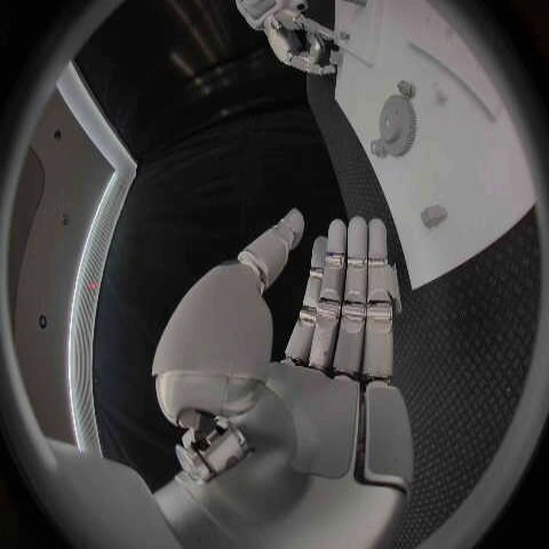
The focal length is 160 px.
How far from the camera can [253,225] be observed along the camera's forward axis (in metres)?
0.706

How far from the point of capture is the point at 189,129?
3.741 feet

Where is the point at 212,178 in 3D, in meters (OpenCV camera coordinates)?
(-0.439, -0.526, 0.941)

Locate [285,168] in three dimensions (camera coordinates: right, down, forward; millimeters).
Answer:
(47, -471, 791)

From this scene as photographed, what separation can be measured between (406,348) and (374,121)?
0.276 m

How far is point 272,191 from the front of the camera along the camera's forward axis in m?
0.753

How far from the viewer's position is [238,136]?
101.9 centimetres

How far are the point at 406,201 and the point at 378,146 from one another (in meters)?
0.071

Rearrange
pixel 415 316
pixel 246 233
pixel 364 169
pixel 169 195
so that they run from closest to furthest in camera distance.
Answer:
pixel 415 316 → pixel 364 169 → pixel 246 233 → pixel 169 195

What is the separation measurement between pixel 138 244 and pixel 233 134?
1.001m

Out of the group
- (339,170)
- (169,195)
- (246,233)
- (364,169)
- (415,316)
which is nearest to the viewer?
(415,316)

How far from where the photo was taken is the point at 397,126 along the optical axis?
0.373 ft

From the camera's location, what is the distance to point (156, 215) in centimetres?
94.9

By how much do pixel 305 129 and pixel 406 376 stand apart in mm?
1177

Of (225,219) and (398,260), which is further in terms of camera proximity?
(225,219)

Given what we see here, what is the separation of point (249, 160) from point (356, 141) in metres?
0.776

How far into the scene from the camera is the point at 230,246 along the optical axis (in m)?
0.747

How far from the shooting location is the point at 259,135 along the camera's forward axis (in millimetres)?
944

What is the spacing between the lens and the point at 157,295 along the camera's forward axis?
70.0 cm

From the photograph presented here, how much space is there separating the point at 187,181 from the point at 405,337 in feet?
4.465

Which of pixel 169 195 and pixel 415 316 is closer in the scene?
pixel 415 316

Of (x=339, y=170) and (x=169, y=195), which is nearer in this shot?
(x=339, y=170)

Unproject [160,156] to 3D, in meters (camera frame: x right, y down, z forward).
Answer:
(-1.278, -1.053, 1.254)
